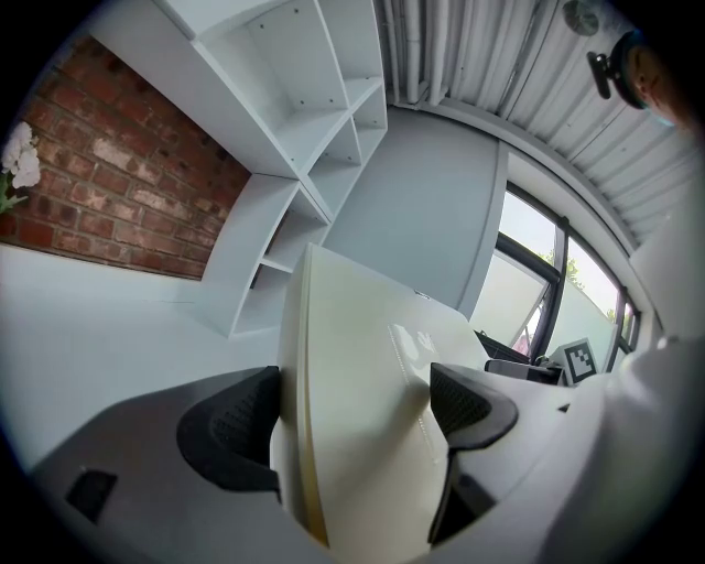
- If I'm looking through this camera, how far away is the point at (379,201)? [cm] Answer in a sentence.
- In camera coordinates, the point at (379,201) has a depth of 101.1 cm.
- If I'm looking through this camera, how far away is the cream board located at (365,407)? [cm] Answer in a sentence.
- In camera coordinates, the cream board located at (365,407) has a depth of 7.9 cm.
- If I'm looking through this camera, how far away is the point at (479,209)? [cm] Answer in a sentence.
- In camera coordinates, the point at (479,209) has a depth of 88.0 cm.
- If I'm looking through this camera, how far away is the point at (411,361)? [cm] Answer in a sentence.
- In camera coordinates, the point at (411,361) has a depth of 11.4 cm.
- If I'm looking through this camera, how far away is the point at (466,232)? [cm] Answer in a sentence.
- In camera coordinates, the point at (466,232) has a depth of 88.4 cm.
- If I'm looking through this camera, how far away is the point at (415,366)? [cm] Answer in a sentence.
- In camera coordinates, the point at (415,366) has a depth of 11.3 cm.
- How far away does the point at (225,240) sit from the point where this was shot? [cm] Answer in a sentence.
- The camera depth at the point at (225,240) is 44.7 cm.
- Next, the distance between the cream board located at (365,407) and the point at (452,213). [cm] Answer in a sentence.
- The cream board located at (365,407) and the point at (452,213) sit about 115.0 cm from each other.
